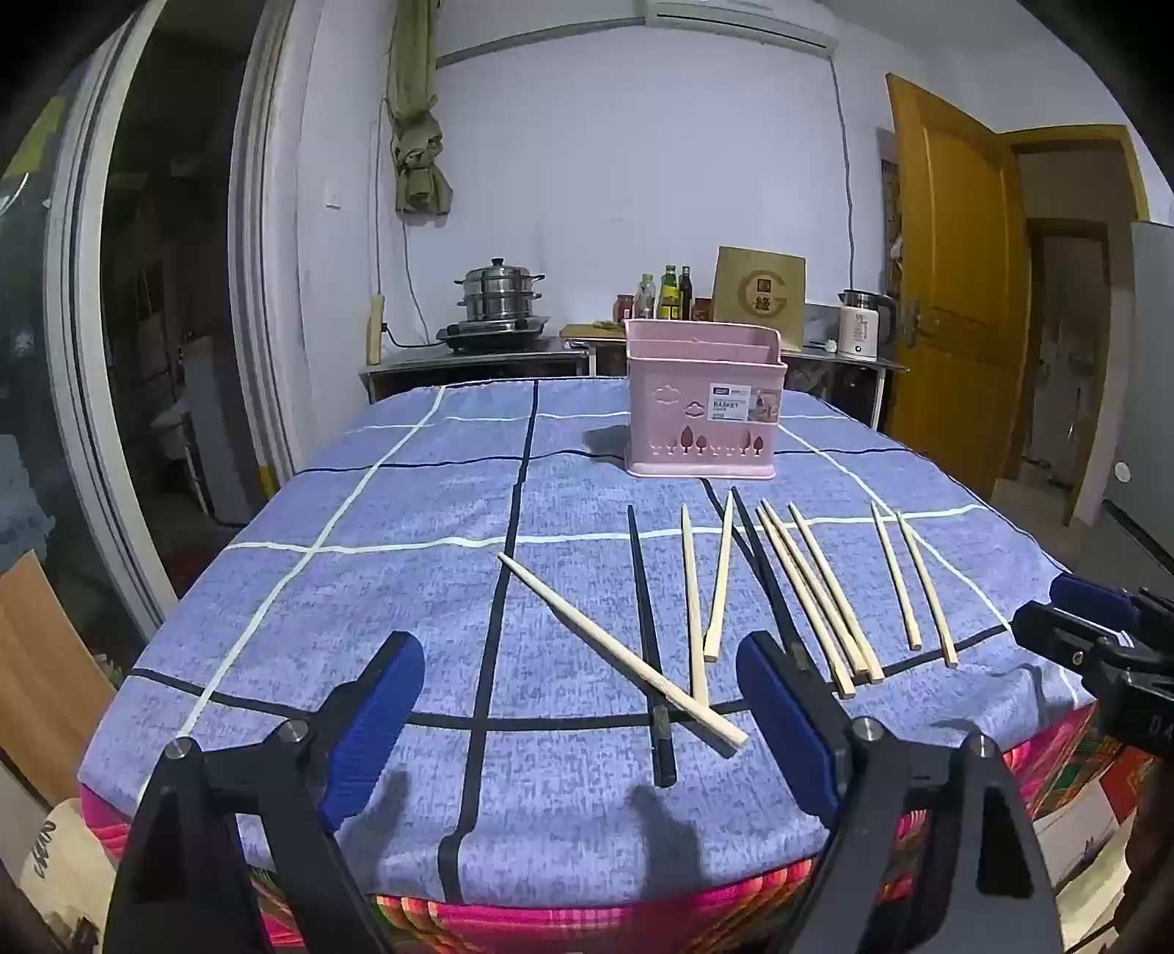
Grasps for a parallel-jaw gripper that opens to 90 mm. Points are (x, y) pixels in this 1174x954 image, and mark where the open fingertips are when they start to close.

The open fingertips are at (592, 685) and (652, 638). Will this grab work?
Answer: Yes

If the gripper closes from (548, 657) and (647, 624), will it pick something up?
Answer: Yes

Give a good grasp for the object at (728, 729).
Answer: [[605, 673], [646, 652]]

